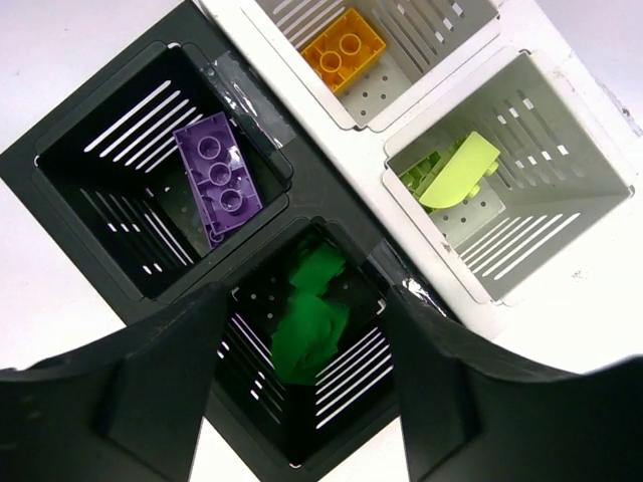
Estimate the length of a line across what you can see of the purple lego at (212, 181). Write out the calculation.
Physical size: about 3.2 cm
Edge pixels: (193, 189), (246, 168)
Size in the image = sqrt((246 - 193)^2 + (189 - 168)^2) = 57 px
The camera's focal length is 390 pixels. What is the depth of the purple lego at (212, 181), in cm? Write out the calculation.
Distance from the camera = focal length * physical size / size in the image = 390 * 3.2 / 57 = 21.9 cm
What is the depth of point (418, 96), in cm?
15.6
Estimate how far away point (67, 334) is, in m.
0.289
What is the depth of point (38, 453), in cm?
5.7
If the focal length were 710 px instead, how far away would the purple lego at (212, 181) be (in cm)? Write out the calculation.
Distance from the camera = focal length * physical size / size in the image = 710 * 3.2 / 57 = 39.9 cm
